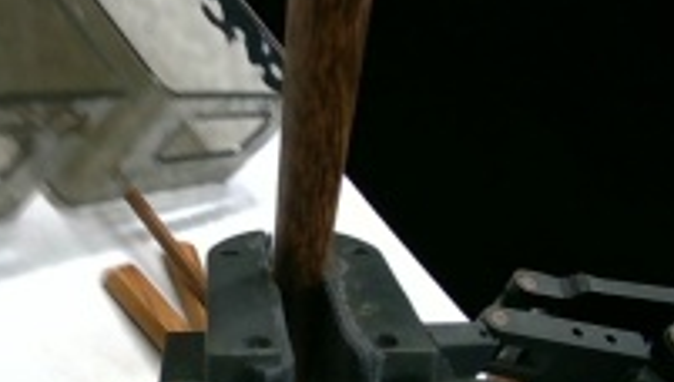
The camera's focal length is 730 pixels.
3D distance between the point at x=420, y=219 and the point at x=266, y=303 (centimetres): 119
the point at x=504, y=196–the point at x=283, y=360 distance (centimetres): 117
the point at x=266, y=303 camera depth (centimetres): 9
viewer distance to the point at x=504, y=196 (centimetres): 121
